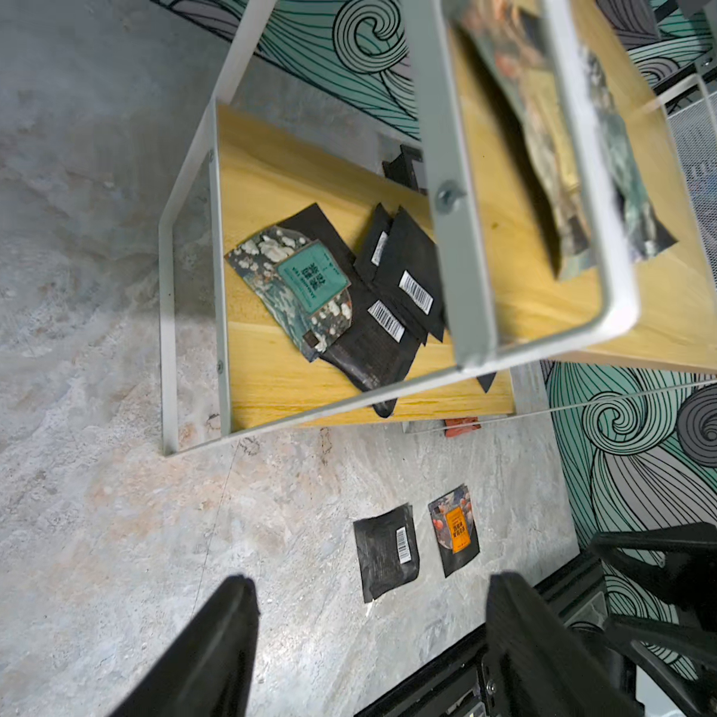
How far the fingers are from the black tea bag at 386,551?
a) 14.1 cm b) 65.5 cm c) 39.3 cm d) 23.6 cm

c

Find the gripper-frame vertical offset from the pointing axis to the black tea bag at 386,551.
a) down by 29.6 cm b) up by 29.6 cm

a

